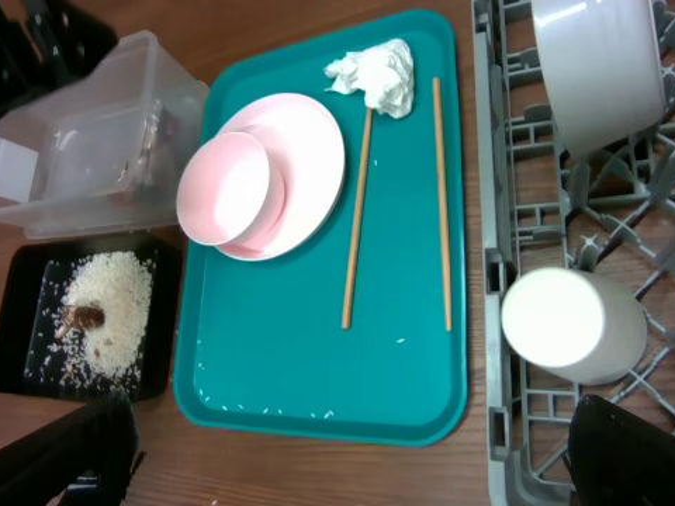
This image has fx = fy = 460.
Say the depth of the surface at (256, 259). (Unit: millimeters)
The depth is 470 mm.

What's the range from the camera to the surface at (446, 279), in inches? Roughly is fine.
Roughly 15 in from the viewpoint.

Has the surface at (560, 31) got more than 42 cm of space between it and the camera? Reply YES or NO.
NO

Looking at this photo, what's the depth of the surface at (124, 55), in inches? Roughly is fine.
21 in, roughly.

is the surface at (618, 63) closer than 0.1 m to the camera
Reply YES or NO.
NO

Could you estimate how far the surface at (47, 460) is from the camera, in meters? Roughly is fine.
The depth is 0.07 m.

